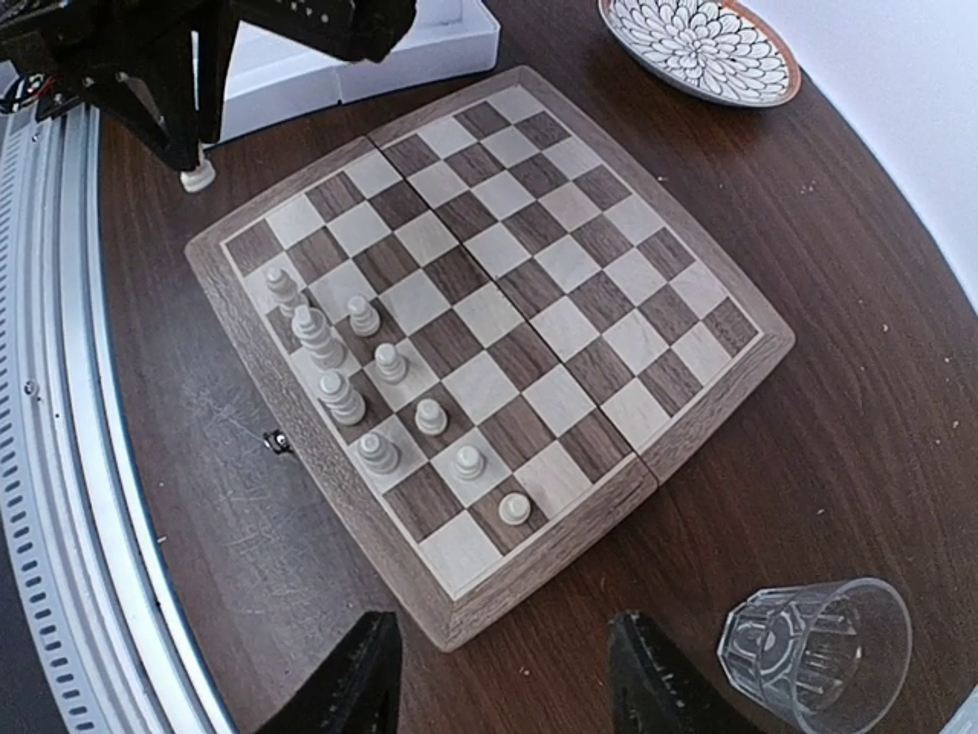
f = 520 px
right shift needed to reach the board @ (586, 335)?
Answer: Yes.
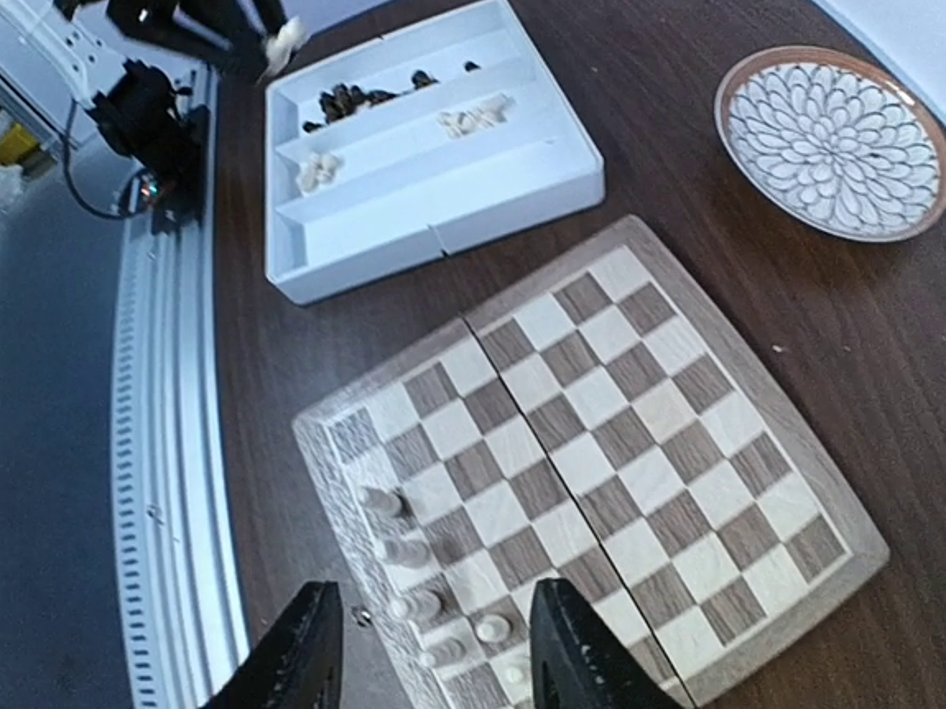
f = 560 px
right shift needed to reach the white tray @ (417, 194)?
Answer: No.
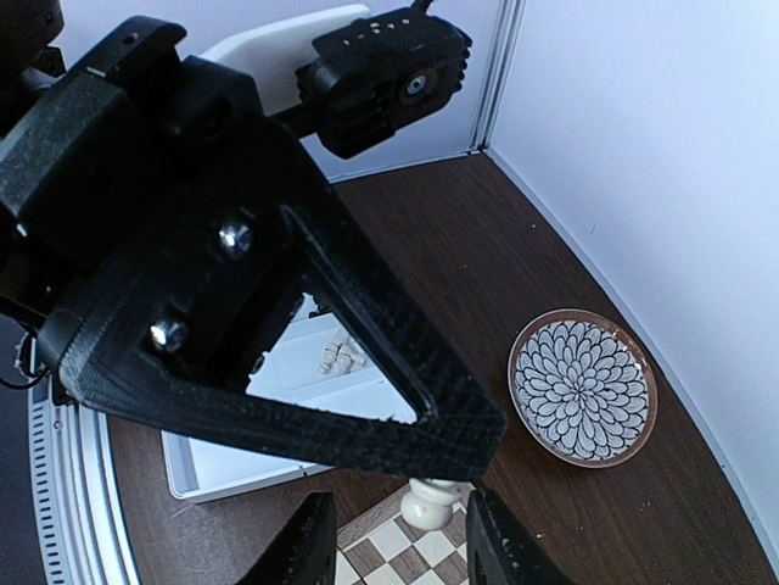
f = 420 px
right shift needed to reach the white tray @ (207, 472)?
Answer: No.
